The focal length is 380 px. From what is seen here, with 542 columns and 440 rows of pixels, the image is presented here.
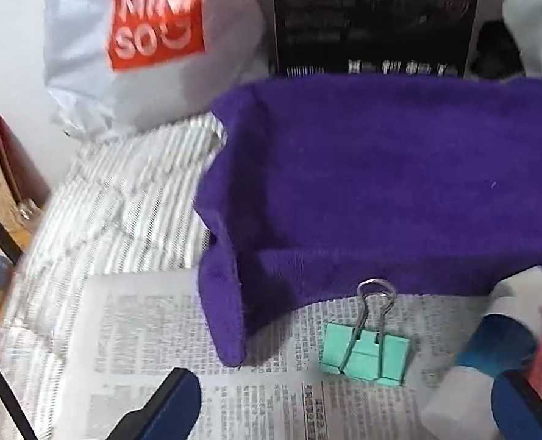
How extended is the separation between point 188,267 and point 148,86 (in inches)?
7.79

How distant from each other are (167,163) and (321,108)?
142 mm

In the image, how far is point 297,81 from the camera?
12.69 inches

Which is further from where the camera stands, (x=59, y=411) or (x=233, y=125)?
(x=233, y=125)

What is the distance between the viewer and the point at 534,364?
0.427 feet

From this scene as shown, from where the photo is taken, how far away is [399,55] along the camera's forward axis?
0.356 meters

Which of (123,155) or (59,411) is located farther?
(123,155)

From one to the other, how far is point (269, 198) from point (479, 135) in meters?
0.192

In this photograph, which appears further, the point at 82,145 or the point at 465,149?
the point at 82,145

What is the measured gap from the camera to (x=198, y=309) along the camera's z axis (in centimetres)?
19.8

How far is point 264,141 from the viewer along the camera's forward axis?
0.297 metres

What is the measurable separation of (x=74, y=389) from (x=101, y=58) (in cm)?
28.2

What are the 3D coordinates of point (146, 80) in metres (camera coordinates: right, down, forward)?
(-0.121, -0.131, 0.322)

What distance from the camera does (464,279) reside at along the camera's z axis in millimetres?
173

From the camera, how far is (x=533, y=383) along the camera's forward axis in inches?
4.86

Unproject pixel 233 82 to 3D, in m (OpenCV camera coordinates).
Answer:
(-0.043, -0.140, 0.364)

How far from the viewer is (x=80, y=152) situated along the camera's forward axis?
1.211ft
